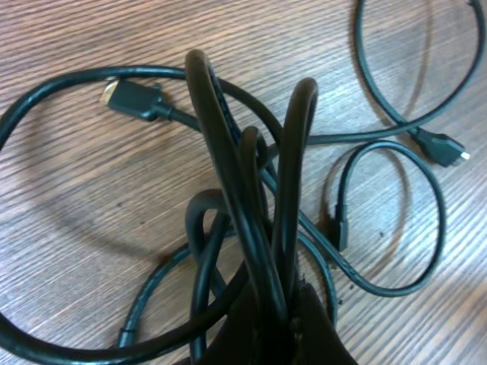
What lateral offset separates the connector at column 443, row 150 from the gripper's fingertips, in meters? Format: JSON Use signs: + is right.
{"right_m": 0.121}
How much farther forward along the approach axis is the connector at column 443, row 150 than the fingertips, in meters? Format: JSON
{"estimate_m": 0.159}
